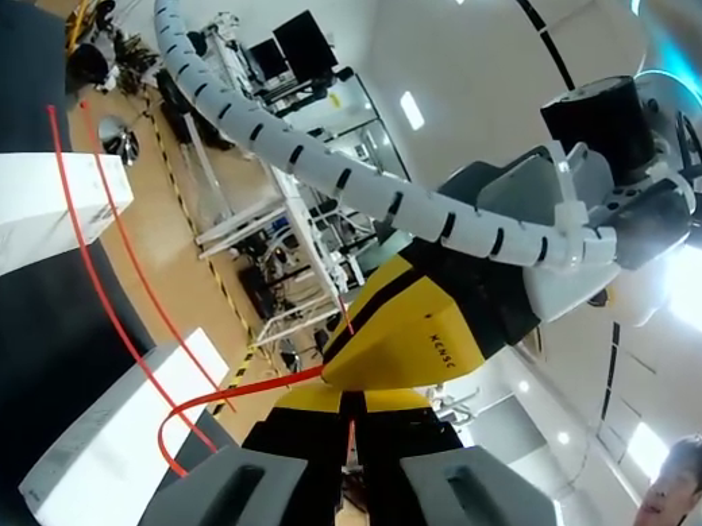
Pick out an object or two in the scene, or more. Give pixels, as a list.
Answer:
- box (118, 432)

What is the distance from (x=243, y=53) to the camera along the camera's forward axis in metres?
1.643

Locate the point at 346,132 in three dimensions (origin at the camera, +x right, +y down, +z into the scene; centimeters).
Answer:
(-9.4, -251.1, 510.4)

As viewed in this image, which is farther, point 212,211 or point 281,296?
point 281,296

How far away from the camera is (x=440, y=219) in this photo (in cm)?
6.2

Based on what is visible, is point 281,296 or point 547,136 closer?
point 547,136

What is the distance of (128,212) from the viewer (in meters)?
1.186

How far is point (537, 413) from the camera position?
3630mm

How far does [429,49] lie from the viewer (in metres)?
2.490

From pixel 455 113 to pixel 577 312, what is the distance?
2.590 m

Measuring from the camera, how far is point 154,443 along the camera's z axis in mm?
148

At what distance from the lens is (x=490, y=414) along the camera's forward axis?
4711mm

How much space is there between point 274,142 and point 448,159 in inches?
169.46

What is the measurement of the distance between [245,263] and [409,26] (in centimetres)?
330.4

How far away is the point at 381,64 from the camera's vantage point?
13.189 feet

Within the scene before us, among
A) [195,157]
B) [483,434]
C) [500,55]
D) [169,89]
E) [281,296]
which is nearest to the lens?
[169,89]

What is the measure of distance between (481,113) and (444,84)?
69.7 centimetres

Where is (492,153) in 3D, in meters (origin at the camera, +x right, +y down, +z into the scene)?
(1.518, -1.174, 2.632)
